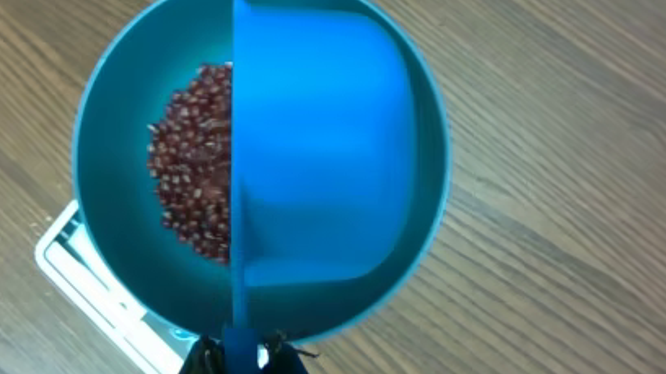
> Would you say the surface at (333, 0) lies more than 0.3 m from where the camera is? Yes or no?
No.
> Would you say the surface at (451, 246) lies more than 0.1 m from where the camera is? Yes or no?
Yes.
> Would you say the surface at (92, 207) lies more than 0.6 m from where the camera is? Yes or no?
No.
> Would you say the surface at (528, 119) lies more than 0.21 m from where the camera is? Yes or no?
Yes.
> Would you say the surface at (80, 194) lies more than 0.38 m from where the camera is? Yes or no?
No.
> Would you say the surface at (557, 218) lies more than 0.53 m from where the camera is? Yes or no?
No.
